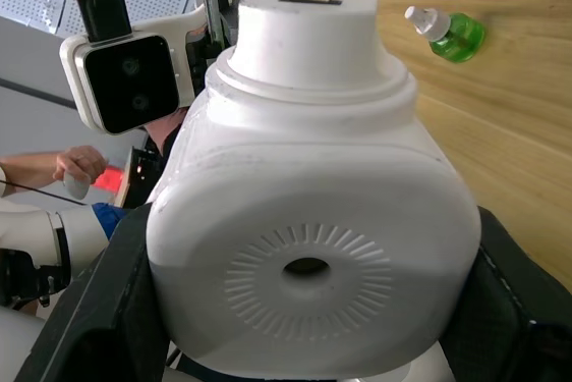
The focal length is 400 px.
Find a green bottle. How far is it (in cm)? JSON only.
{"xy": [456, 35], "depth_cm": 38.5}
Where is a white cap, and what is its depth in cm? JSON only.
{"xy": [431, 21], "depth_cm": 37.7}
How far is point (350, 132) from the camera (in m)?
0.062
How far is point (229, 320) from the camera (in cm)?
7.5
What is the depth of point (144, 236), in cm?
7.5
